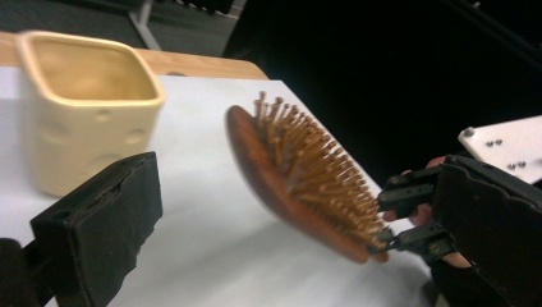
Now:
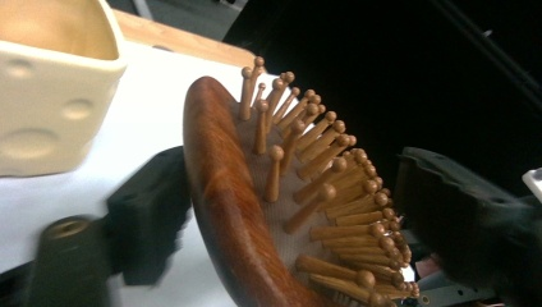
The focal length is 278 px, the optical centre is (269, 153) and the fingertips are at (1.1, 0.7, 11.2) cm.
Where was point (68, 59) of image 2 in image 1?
[130, 104]
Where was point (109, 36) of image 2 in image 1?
[146, 80]
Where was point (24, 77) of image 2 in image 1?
[104, 120]
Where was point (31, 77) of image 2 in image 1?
[108, 120]
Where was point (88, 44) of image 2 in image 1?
[130, 87]
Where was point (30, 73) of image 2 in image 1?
[107, 117]
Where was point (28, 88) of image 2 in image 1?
[106, 128]
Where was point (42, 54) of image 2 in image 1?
[115, 104]
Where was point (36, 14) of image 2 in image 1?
[93, 73]
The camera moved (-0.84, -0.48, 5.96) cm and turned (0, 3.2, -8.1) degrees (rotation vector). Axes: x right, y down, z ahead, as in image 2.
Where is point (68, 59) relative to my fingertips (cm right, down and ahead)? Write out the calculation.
Same point in image 1: (130, 104)
Lens distortion: small
Corrected for the turn = (130, 104) rotated by (0, -3.2, 8.1) degrees = (119, 82)
Shift in x = 119 - 68 = 51 px
Pixels from centre = 119 - 269 = -150 px
Depth = (focal length * move right - pixels from centre * move ahead) / shift = (278 * (-0.84) - (-150) * 5.96) / 51 = (-233.52 - (-894)) / 51 = 660.48 / 51 = 13.0 cm
Right of the camera ≈ -9.6 cm
Down from the camera ≈ -4.4 cm
From the fingertips = (right, down, depth) - fingertips = (-9.6, -4.4, 13.0) - (1.1, 0.7, 11.2) = (-10.7, -5.1, 1.8) cm
Would closing now pinch that exact spot? no
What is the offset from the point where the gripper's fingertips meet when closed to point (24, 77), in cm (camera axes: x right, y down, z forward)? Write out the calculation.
Same point in image 1: (104, 120)
Lens distortion: small
Corrected for the turn = (104, 120) rotated by (0, -3.2, 8.1) degrees = (89, 94)
Shift in x = 89 - 24 = 65 px
Pixels from centre = 89 - 269 = -180 px
Depth = (focal length * move right - pixels from centre * move ahead) / shift = (278 * (-0.84) - (-180) * 5.96) / 65 = (-233.52 - (-1072.8)) / 65 = 839.28 / 65 = 12.9 cm
Right of the camera ≈ -11.5 cm
Down from the camera ≈ -3.6 cm
From the fingertips = (right, down, depth) - fingertips = (-11.5, -3.6, 12.9) - (1.1, 0.7, 11.2) = (-12.6, -4.3, 1.7) cm
Would closing now pinch that exact spot? no
